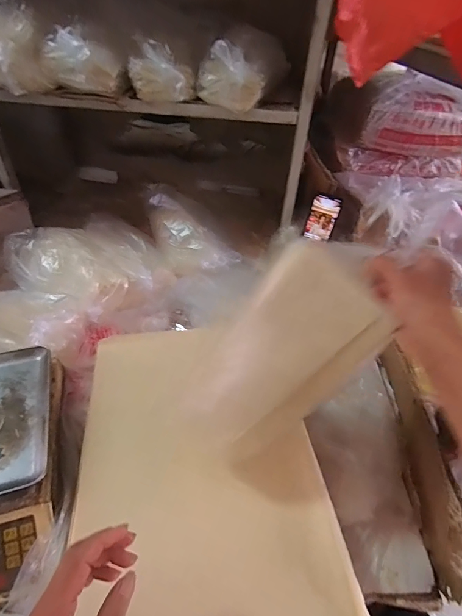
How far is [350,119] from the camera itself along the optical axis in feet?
3.331

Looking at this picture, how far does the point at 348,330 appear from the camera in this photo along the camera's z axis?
335 millimetres

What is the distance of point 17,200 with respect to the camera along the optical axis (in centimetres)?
87.9

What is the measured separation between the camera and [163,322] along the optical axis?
0.789 m

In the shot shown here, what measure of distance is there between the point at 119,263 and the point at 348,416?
1.808 ft

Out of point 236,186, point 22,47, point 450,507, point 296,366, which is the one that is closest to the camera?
point 296,366

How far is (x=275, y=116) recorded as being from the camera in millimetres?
752

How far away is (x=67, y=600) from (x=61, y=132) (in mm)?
1221

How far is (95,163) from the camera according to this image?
3.904ft

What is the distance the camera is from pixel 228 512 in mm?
464

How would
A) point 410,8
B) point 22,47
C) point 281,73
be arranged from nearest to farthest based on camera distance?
1. point 410,8
2. point 22,47
3. point 281,73

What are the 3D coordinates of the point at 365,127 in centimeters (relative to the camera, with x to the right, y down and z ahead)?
(37.8, -50.9, 98.8)

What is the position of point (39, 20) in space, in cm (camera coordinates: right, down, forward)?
(-33.8, -50.8, 62.1)

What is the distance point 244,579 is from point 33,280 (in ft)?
2.133

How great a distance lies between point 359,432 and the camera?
58.3 centimetres

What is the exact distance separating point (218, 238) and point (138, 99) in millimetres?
344

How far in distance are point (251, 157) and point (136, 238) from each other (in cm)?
59.2

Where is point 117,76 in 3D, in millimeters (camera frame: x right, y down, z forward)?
(-229, -466, 708)

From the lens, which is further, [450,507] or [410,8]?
[450,507]

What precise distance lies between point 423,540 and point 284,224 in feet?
2.267

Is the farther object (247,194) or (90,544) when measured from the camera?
(247,194)

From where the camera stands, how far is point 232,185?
1277 millimetres

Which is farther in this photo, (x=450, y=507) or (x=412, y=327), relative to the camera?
(x=450, y=507)
